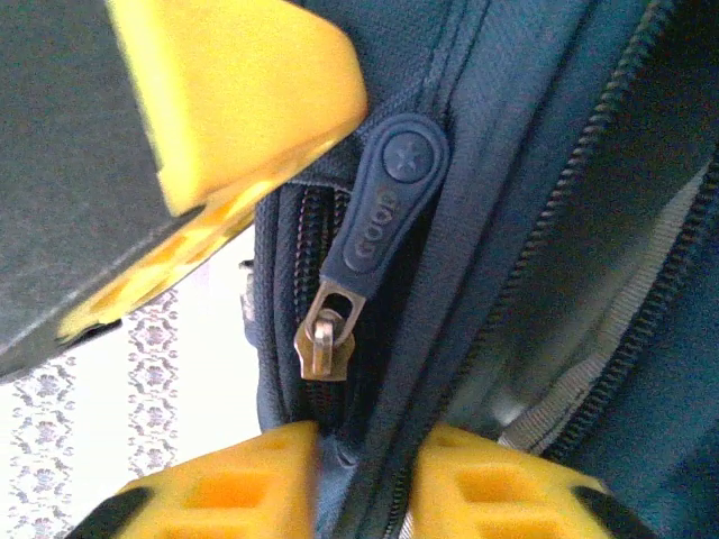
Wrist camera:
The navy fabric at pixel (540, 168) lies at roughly 0.067m from the camera.
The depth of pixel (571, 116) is 0.064m.
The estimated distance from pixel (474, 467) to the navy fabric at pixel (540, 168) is 0.048m.
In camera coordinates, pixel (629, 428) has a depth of 0.090m.
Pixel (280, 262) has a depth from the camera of 0.082m.
